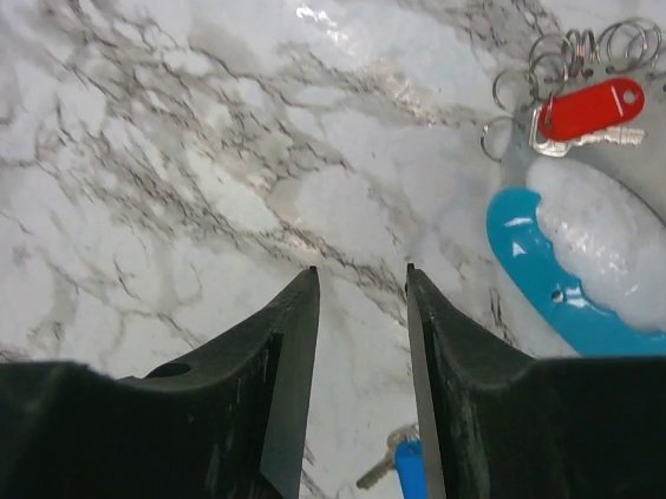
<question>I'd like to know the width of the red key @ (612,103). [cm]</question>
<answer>about 2.1 centimetres</answer>
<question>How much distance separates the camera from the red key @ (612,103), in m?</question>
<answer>about 0.219 metres</answer>
